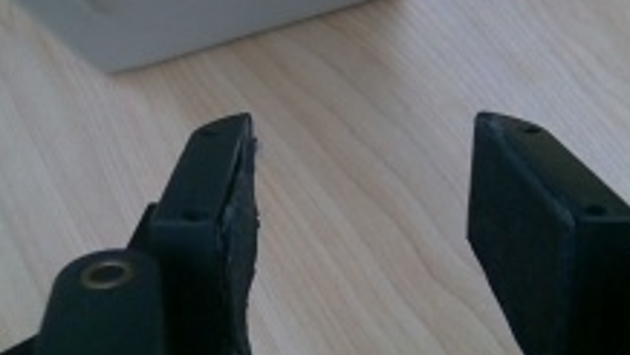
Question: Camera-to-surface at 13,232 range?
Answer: roughly 28.0 cm

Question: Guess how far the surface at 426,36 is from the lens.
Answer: roughly 28.8 cm

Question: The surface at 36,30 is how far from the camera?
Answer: roughly 30.0 cm

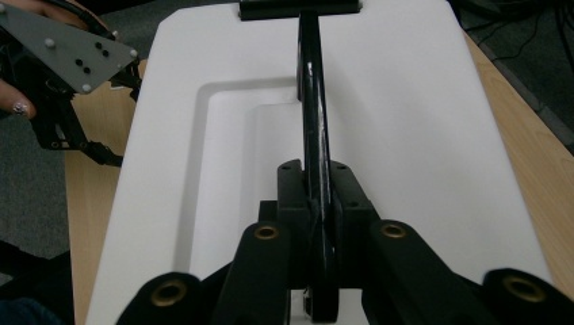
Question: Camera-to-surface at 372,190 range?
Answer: roughly 14.0 cm

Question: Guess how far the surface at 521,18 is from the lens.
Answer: roughly 134.6 cm

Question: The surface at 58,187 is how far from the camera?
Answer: roughly 108.6 cm

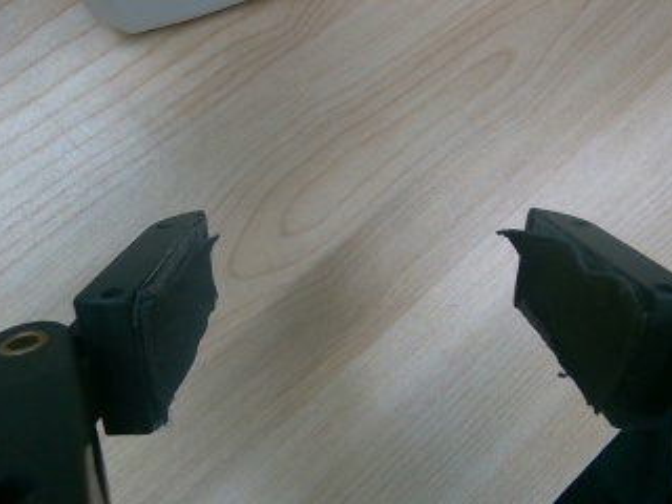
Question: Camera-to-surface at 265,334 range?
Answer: roughly 15.2 cm

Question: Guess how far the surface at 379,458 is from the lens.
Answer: roughly 15.3 cm

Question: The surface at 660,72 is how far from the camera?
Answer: roughly 17.7 cm

